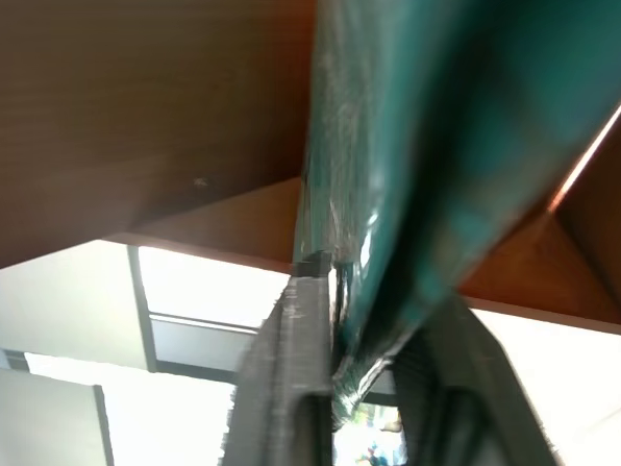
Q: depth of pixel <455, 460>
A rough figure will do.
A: The camera is 6 centimetres from pixel <455, 460>.
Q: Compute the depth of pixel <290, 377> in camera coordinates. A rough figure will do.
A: Approximately 6 centimetres.
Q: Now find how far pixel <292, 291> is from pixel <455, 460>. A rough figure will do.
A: It comes to 4 centimetres.
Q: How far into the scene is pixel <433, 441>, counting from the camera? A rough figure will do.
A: Roughly 7 centimetres.
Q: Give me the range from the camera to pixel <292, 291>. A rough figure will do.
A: 7 centimetres from the camera.
